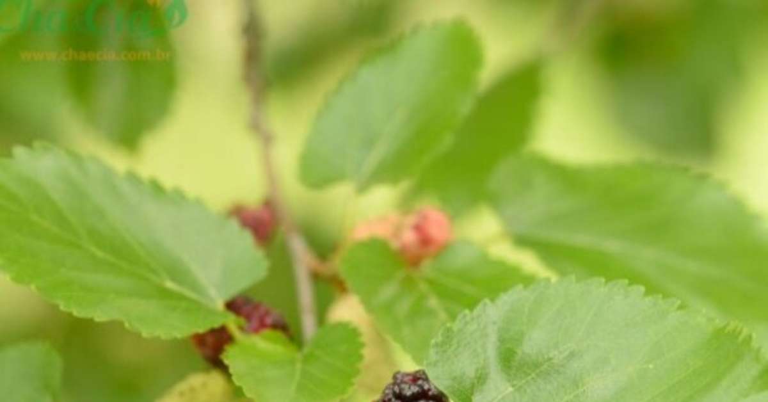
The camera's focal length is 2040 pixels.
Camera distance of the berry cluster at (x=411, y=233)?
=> I'd estimate 19.2 inches.
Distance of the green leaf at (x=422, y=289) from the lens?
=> I'd say 18.2 inches.
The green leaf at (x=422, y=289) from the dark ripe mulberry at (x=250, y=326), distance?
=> I get 1.6 inches.
